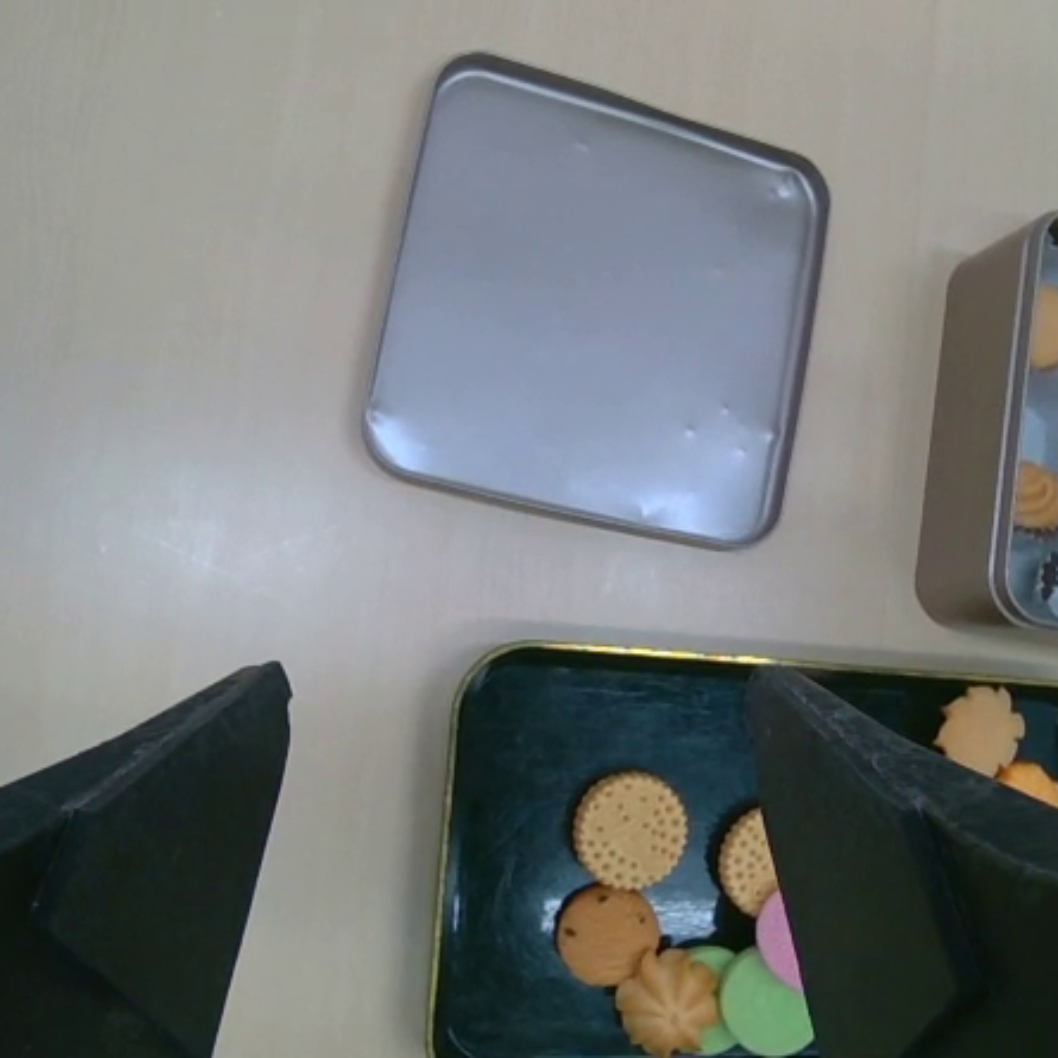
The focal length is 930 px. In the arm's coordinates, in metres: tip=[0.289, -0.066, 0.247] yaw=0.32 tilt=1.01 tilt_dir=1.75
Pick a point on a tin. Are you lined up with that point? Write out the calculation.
Tin: at (968, 450)
Where the gripper would land if it went straight down: (409, 683)
Error right in the image ≈ 0.241 m
Error up in the image ≈ 0.101 m
Image right, in the arm's axes = (cos(yaw), sin(yaw)) = (cos(0.32), sin(0.32)) = (0.949, 0.315)
Image up, in the arm's axes = (-sin(yaw), cos(yaw)) = (-0.315, 0.949)
Move = error right × image right + error up × image up = 0.241 × (0.949, 0.315) + 0.101 × (-0.315, 0.949) = (0.197, 0.172) m
Target = tip + move = (0.289, -0.066) + (0.197, 0.172) = (0.486, 0.106) m
Length of the move = √(0.197² + 0.172²) = 0.262 m
Lined up (within 0.02 m)? 0.262 ≥ 0.02, so no
